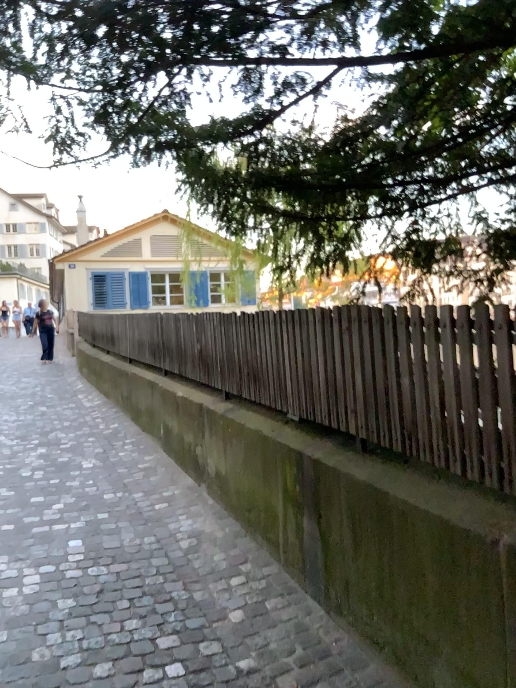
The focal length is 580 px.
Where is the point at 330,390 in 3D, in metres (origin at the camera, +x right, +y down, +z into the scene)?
(0.35, 0.25, 2.73)

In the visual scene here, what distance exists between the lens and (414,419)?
215 cm

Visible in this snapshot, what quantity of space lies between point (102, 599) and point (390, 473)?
1.61m

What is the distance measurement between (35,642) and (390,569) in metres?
1.55

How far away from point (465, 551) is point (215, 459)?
2.54 m

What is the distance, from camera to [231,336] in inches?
155

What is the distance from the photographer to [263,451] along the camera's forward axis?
10.8ft

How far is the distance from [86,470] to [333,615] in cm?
303

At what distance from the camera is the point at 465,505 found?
186cm

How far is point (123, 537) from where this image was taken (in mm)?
3607

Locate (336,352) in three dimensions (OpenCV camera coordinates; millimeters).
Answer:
(366, 72, 2662)

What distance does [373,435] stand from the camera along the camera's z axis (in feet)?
7.92

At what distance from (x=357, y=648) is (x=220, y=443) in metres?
1.85

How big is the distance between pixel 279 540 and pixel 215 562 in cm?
41

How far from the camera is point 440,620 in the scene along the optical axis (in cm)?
187

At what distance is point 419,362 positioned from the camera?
2.09m

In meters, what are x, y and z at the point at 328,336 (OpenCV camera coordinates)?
(0.34, 0.00, 2.72)

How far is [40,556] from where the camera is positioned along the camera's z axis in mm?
3322
